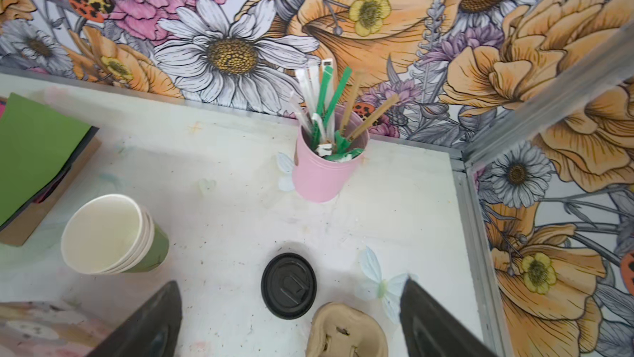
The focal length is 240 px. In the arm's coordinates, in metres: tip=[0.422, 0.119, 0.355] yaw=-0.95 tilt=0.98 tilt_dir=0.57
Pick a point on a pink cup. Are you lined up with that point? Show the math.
Pink cup: at (326, 174)
Spot straight below the gripper: (273, 298)
Error right in the image ≈ 0.076 m
Error up in the image ≈ 0.157 m
Image right, in the arm's axes = (cos(yaw), sin(yaw)) = (cos(-0.95), sin(-0.95)) = (0.582, -0.813)
Image up, in the arm's axes = (-sin(yaw), cos(yaw)) = (0.813, 0.582)
Move = error right × image right + error up × image up = 0.076 × (0.582, -0.813) + 0.157 × (0.813, 0.582) = (0.172, 0.030) m
Target = tip + move = (0.422, 0.119) + (0.172, 0.030) = (0.594, 0.149) m
Length of the move = √(0.172² + 0.030²) = 0.175 m
Lined up (within 0.02 m)? 0.175 ≥ 0.02, so no
